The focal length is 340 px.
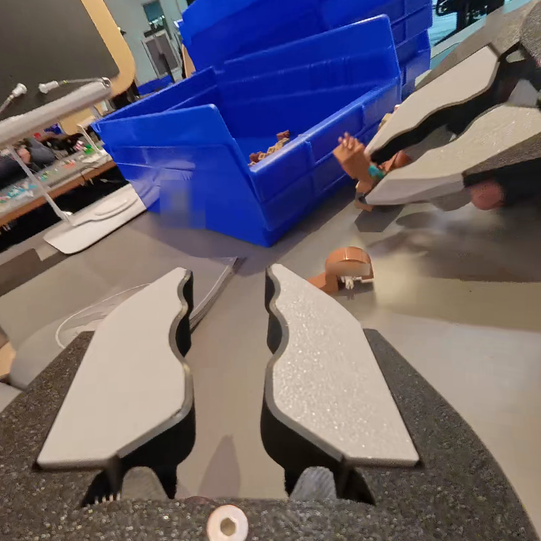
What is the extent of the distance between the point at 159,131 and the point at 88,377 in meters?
0.29

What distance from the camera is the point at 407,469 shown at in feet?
0.20

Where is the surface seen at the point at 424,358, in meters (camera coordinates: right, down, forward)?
(0.081, 0.048, 0.191)

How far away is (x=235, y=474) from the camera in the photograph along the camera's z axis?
0.528 feet

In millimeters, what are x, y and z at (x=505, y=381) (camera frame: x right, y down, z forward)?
(109, 53, 172)

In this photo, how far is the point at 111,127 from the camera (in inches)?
15.06

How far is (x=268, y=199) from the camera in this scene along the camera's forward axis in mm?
282

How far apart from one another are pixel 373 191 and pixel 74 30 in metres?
0.54

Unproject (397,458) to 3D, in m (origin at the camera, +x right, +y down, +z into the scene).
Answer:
(0.023, 0.035, 0.064)

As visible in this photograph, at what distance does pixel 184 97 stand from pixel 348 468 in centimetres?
54.4

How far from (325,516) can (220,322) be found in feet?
0.69

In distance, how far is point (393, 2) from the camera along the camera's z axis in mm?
457

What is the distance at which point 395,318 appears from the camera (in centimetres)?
21.9

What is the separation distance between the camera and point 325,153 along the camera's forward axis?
0.31 meters

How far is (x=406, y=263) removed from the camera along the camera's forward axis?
258 mm

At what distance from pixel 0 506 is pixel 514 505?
85mm

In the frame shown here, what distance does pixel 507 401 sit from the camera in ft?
0.54
